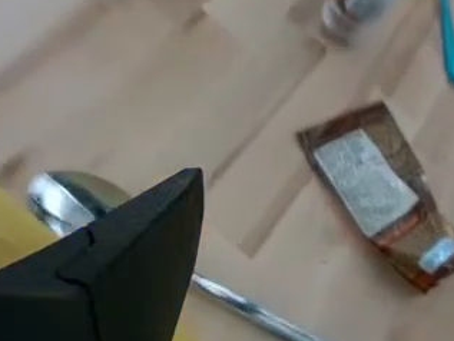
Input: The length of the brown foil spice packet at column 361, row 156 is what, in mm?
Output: Roughly 119mm.
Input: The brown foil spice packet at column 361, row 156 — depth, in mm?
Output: Roughly 309mm.
